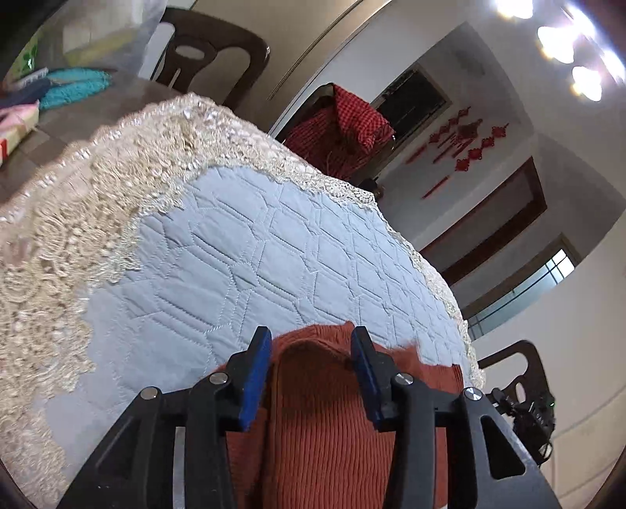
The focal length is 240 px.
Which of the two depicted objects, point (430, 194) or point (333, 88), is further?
point (430, 194)

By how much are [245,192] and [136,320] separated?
7.12 inches

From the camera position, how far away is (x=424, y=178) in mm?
2508

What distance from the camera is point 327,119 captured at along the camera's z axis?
77.6cm

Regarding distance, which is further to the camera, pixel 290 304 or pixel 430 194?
pixel 430 194

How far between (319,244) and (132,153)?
0.237 meters

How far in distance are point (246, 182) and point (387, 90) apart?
327.5cm

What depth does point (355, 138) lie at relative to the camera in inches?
29.55

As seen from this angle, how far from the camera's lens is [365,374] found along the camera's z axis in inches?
3.44

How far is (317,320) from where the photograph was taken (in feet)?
0.690

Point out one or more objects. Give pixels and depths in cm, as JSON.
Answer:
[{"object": "chair", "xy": [348, 129], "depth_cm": 75.2}, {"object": "pale blue quilted cover", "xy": [250, 251], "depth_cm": 20.5}]

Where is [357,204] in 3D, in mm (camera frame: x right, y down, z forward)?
(89, -117, 426)

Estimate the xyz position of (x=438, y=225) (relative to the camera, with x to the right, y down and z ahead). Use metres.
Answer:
(1.299, -0.434, 2.149)

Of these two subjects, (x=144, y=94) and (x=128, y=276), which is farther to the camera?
(x=144, y=94)

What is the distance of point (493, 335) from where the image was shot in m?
1.167

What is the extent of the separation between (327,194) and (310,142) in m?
0.570

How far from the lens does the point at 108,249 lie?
0.392 feet

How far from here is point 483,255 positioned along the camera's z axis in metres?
2.454
